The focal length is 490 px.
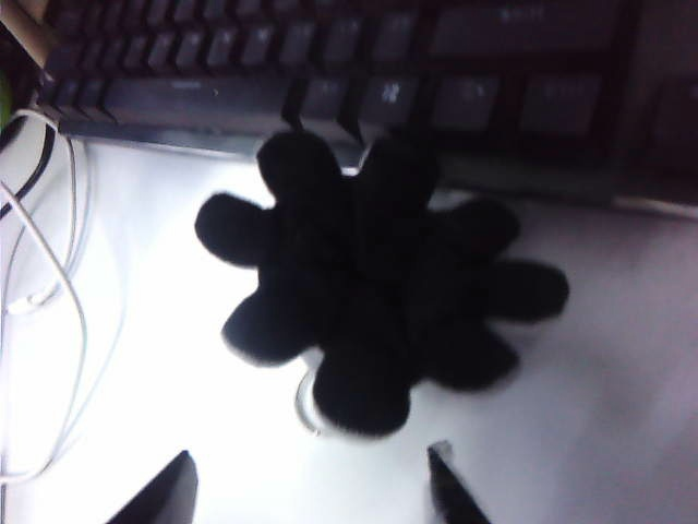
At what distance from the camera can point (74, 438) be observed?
0.25 meters

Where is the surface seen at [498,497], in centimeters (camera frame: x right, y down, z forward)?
(4.2, 6.9, 14.5)

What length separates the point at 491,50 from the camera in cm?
12.6

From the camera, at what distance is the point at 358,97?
0.490ft

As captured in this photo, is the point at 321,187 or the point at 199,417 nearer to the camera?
the point at 321,187

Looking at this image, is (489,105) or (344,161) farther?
(344,161)

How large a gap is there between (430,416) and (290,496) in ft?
0.20

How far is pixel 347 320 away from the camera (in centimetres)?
11.9

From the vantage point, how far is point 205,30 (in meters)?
0.19

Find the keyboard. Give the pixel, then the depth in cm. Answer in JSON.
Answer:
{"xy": [360, 75], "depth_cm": 15.0}

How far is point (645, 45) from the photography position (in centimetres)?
11.1

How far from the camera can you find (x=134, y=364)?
236mm

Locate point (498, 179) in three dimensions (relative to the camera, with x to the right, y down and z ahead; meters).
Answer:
(0.040, -0.022, 0.137)

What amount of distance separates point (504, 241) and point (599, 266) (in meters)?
0.03

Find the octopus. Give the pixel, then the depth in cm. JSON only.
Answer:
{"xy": [371, 284], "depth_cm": 12.7}

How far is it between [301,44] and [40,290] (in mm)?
224

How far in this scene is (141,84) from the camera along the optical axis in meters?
0.21

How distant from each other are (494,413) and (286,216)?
0.09m

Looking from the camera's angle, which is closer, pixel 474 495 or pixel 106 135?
pixel 474 495
